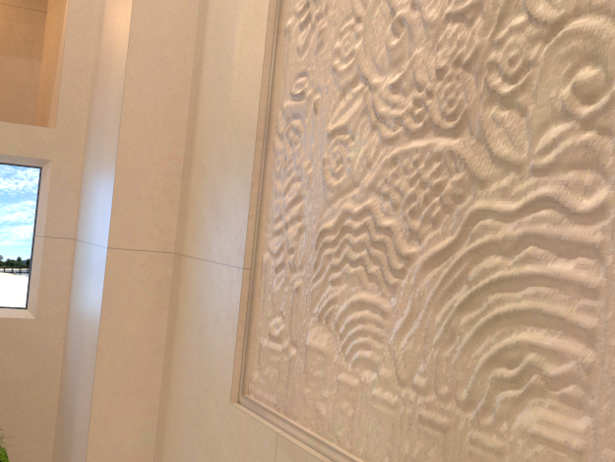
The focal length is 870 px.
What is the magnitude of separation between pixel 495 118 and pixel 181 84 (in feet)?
3.58

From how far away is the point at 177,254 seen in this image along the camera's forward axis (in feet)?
6.32

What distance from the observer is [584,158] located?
0.85 metres

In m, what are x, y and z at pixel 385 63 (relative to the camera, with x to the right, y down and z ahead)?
(0.11, -0.24, 1.23)

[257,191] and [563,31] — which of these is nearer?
[563,31]

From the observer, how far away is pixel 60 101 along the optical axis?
2.19 m

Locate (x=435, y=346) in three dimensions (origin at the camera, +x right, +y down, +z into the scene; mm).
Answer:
(154, 138, 1055)

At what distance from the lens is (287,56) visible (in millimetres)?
1534

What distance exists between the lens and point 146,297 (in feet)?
6.32

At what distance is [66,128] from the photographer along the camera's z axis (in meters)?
2.20

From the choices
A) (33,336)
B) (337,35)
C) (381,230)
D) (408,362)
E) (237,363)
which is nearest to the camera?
(408,362)

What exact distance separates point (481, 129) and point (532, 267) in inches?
7.3

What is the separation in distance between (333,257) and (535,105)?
0.47 metres

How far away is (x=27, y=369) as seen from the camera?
86.0 inches

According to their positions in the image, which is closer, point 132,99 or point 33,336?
point 132,99

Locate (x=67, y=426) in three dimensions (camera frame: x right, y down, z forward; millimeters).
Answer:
(-572, 464, 2089)

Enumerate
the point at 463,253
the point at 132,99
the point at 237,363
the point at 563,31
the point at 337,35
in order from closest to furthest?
the point at 563,31 → the point at 463,253 → the point at 337,35 → the point at 237,363 → the point at 132,99

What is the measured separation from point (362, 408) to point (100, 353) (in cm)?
87

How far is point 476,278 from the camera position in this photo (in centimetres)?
100

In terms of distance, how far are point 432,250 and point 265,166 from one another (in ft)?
1.81

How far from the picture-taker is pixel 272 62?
1.57 m

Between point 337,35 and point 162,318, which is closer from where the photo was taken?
point 337,35

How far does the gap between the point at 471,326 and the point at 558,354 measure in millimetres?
148
